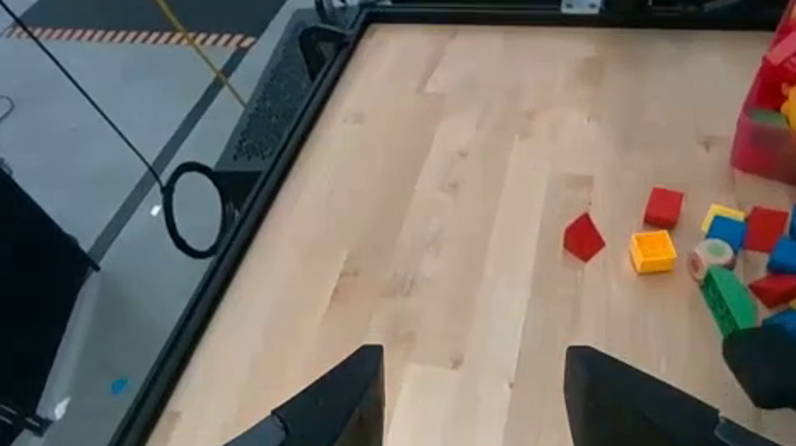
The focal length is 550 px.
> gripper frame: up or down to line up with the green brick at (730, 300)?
down
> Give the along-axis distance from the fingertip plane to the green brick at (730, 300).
about 32.6 centimetres
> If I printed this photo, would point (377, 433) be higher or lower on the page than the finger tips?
lower
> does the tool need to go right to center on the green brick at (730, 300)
yep
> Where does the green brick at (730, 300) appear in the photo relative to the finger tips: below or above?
above
